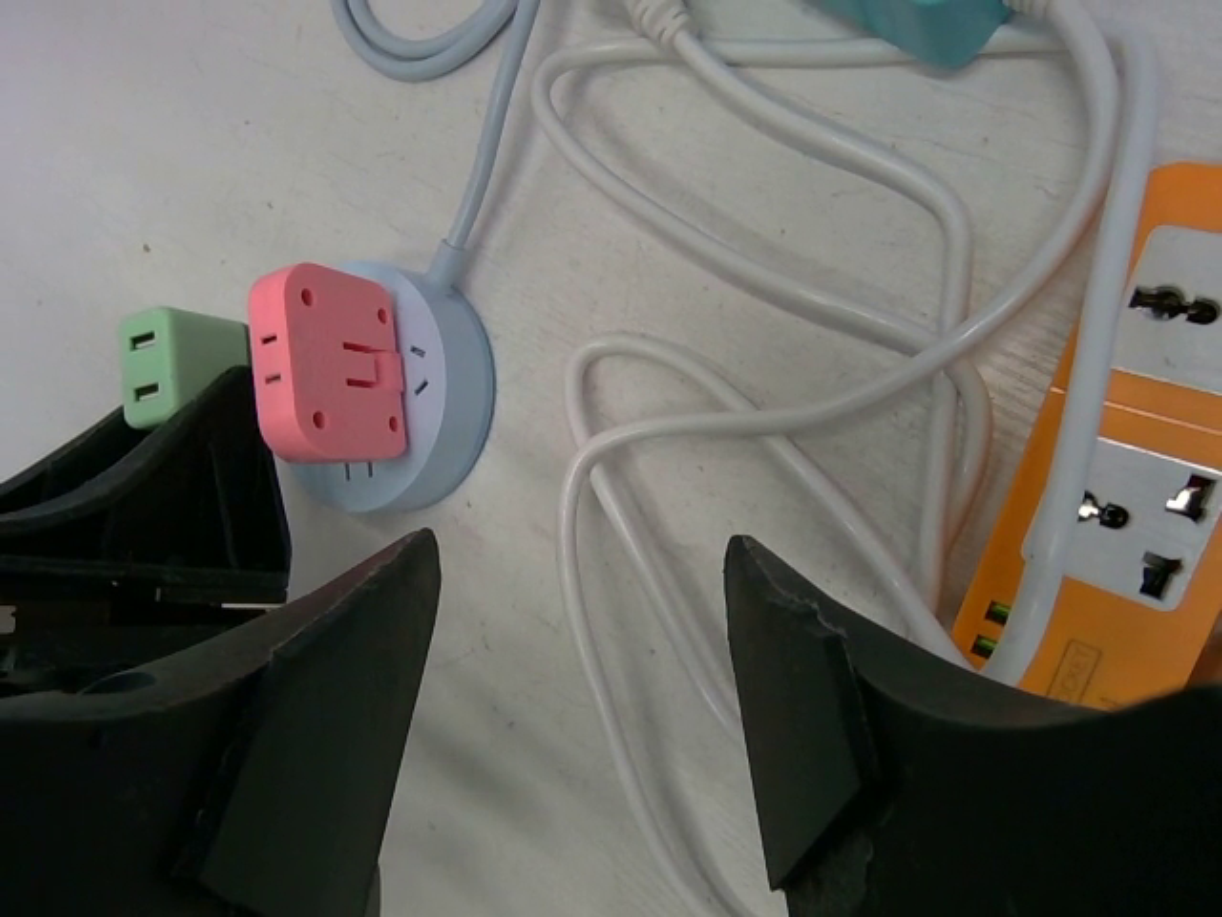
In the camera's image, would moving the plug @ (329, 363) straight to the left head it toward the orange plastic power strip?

no

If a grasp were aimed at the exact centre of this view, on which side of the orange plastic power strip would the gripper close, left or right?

left

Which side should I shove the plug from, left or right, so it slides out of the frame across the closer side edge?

right

